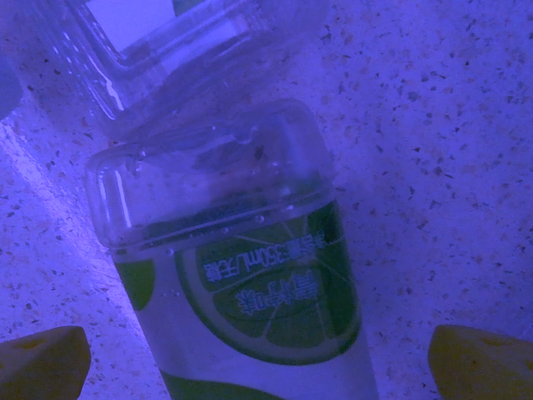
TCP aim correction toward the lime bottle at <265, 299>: right 0.1 cm; up 2.2 cm
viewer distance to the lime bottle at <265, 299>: 7.6 cm
